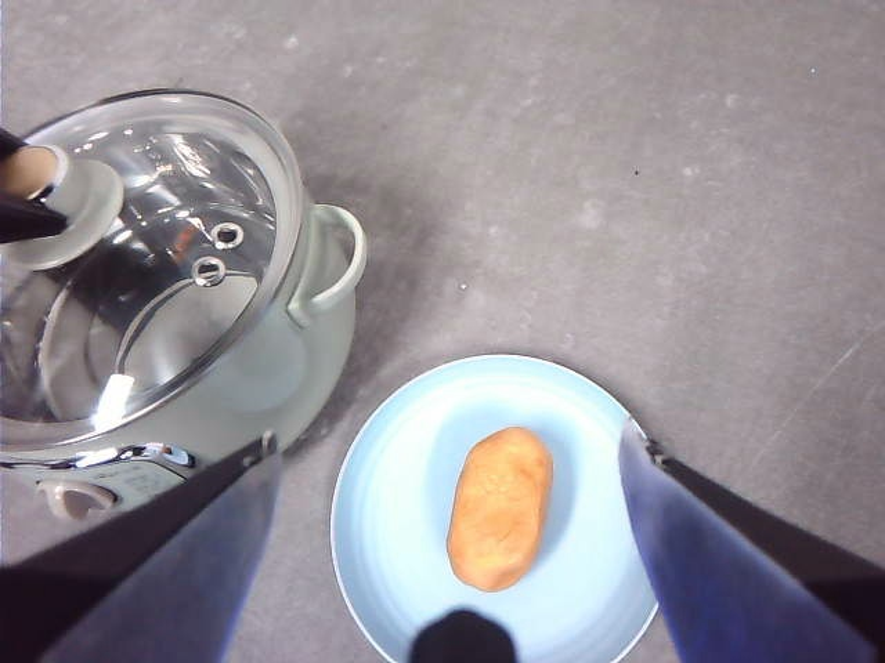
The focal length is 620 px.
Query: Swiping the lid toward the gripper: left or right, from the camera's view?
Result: right
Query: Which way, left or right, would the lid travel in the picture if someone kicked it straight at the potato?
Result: right
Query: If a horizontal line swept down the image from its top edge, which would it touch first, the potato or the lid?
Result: the lid
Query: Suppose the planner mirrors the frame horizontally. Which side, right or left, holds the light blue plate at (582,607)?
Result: left
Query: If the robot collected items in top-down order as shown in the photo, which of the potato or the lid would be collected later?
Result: the potato
